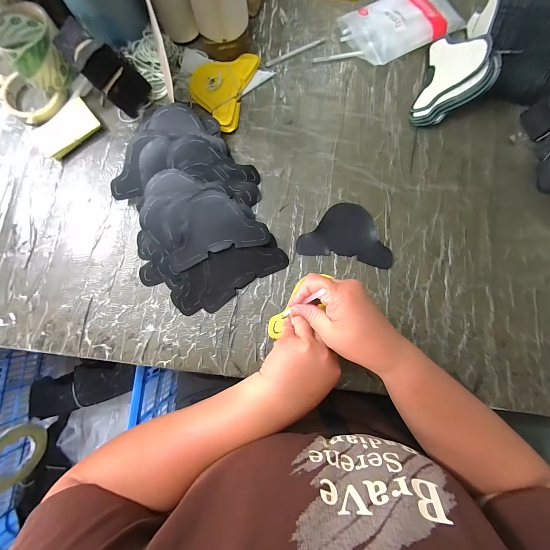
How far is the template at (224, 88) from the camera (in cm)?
41.1
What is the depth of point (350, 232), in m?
0.366
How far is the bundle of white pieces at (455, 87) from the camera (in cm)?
38.3
